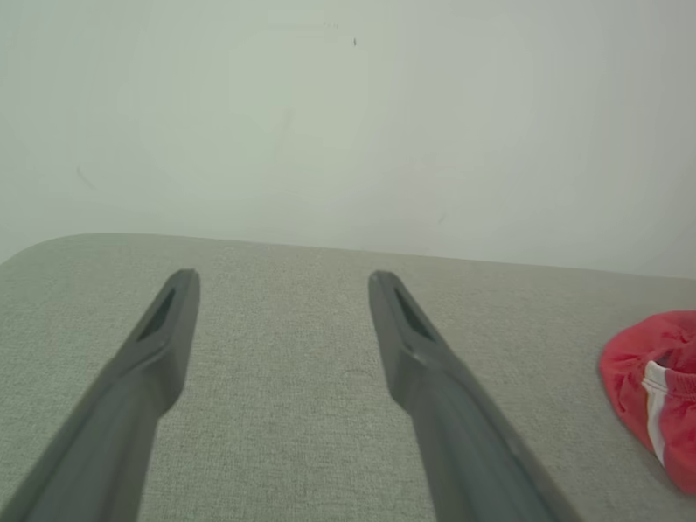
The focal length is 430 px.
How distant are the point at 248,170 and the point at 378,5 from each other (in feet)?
0.94

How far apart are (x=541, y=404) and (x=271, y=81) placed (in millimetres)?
498

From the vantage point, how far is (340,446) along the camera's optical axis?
0.26 meters

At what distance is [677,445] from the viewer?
279 mm

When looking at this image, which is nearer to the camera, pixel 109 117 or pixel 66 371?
pixel 66 371

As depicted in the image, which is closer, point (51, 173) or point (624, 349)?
point (624, 349)

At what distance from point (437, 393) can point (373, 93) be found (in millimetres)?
593

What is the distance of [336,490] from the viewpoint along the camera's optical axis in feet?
0.78

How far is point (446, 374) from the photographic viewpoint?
0.08 meters

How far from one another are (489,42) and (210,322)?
1.763 feet

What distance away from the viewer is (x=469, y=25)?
0.59 m

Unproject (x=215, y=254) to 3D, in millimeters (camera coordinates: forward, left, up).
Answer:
(453, 145, 6)

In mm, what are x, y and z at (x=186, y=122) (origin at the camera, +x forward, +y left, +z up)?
(587, 234, 203)

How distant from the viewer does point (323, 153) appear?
0.64m

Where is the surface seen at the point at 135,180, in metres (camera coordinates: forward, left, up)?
(0.610, 0.326, 0.124)

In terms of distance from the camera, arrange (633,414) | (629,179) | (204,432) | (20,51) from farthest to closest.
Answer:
(629,179), (20,51), (633,414), (204,432)

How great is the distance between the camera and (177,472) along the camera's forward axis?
8.83 inches

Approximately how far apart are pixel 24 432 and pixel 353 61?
56.4cm

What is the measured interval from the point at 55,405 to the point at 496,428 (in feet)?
0.91

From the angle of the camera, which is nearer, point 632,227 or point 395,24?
point 395,24

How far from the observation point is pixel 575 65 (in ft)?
2.10

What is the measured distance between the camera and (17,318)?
12.35 inches

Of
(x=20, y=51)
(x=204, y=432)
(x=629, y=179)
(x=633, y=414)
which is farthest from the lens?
(x=629, y=179)
